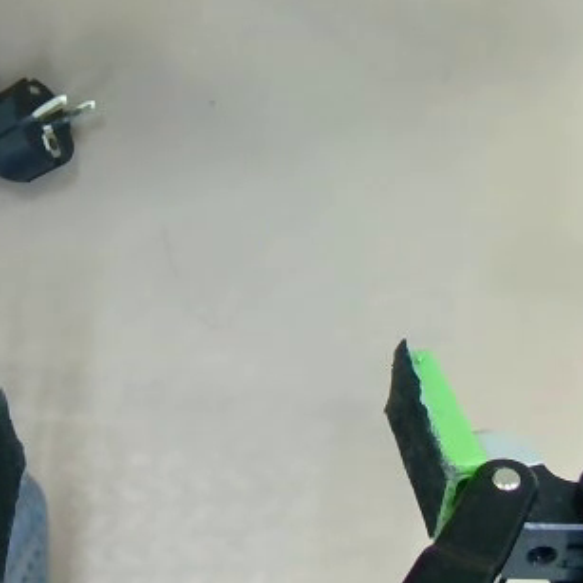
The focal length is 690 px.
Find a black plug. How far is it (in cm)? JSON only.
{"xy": [16, 131], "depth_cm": 25.3}
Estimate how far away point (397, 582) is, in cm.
28.1
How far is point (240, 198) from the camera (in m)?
0.279
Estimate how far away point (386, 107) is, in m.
0.276
